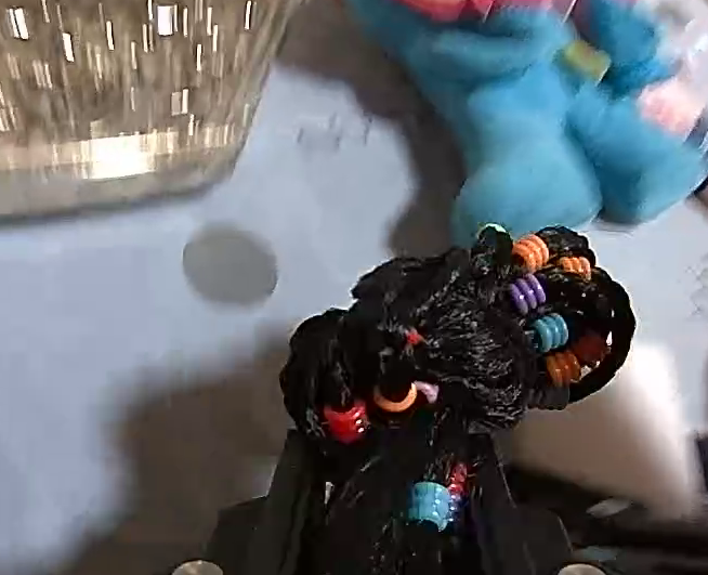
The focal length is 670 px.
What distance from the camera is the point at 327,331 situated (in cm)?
12.0

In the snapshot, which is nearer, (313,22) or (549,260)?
(549,260)

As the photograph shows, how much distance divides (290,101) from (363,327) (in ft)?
0.556

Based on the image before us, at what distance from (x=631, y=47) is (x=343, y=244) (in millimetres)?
162

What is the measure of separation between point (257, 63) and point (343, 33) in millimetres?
149

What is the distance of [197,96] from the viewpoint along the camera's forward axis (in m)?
0.174

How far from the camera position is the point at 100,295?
18.3 cm

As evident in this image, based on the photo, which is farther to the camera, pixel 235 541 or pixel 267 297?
pixel 267 297

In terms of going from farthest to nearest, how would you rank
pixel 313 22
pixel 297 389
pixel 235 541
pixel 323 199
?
pixel 313 22
pixel 323 199
pixel 297 389
pixel 235 541

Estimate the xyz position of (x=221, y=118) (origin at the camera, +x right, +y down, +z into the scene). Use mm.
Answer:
(-39, -49, 186)

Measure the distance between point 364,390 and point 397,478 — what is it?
1.8 cm

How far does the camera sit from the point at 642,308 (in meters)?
0.269

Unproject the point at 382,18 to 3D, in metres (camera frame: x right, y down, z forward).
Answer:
(0.012, -0.117, 0.274)

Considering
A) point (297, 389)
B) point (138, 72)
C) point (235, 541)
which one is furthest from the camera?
point (138, 72)

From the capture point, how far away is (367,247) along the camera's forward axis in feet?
0.762

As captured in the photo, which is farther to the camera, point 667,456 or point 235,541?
point 667,456

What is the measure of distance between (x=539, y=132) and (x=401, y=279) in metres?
0.145

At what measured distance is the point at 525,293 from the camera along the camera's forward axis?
12.9 centimetres

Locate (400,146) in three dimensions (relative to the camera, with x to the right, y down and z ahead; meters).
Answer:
(0.019, -0.058, 0.273)

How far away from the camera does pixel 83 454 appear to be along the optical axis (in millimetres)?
155

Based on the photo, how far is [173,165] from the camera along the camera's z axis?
19.1cm

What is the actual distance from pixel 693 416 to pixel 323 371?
0.191m

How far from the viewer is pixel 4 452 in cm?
14.7
